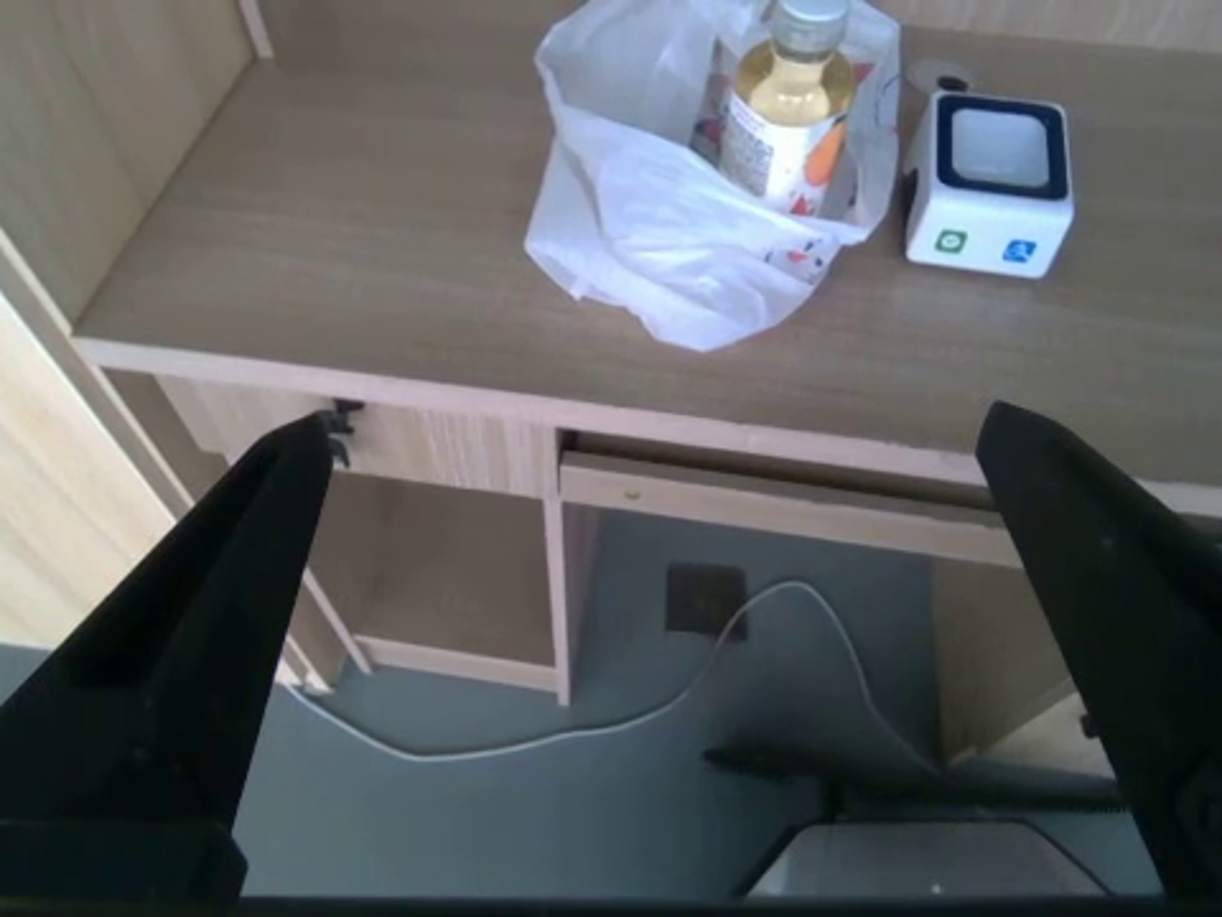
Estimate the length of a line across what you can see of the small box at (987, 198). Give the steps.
Real size: about 11.7 cm
Edge pixels: (978, 268), (1000, 99)
Size in the image = sqrt((1000 - 978)^2 + (268 - 99)^2) = 170 px
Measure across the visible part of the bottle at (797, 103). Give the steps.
Real size: about 6.2 cm
Edge pixels: (733, 92), (846, 112)
Size in the image = sqrt((846 - 733)^2 + (112 - 92)^2) = 115 px
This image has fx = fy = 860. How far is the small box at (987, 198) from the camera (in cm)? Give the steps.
Distance = focal length * real size / size in the image = 860 * 11.7 / 170 = 59.2 cm
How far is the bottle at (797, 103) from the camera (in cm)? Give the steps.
Distance = focal length * real size / size in the image = 860 * 6.2 / 115 = 46.4 cm
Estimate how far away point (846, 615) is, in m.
1.162
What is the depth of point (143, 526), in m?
0.722
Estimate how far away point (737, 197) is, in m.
0.471
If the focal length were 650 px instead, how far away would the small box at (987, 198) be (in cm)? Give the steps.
Distance = focal length * real size / size in the image = 650 * 11.7 / 170 = 44.7 cm
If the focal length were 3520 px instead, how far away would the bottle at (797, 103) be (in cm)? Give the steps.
Distance = focal length * real size / size in the image = 3520 * 6.2 / 115 = 189.8 cm
